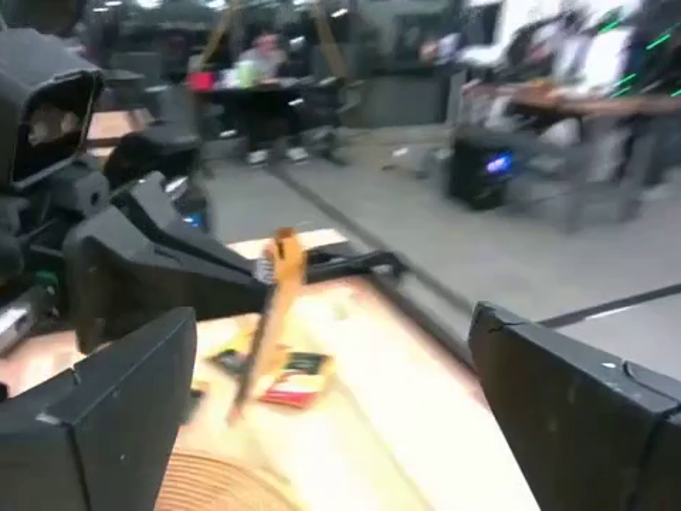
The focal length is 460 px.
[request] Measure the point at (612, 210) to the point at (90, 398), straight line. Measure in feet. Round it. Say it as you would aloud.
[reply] Fourteen feet
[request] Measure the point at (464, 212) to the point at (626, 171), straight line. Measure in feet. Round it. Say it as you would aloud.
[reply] Four feet
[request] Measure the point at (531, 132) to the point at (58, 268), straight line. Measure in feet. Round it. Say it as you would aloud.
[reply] Twelve feet
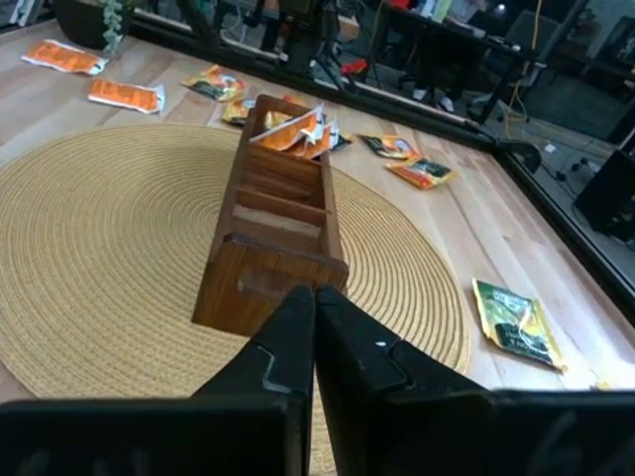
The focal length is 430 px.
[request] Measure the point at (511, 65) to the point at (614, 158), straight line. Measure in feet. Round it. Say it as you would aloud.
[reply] Four feet
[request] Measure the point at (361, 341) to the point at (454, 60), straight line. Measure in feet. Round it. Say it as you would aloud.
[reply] Fifteen feet
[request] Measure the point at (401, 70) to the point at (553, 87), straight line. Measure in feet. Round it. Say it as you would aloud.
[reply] Six feet
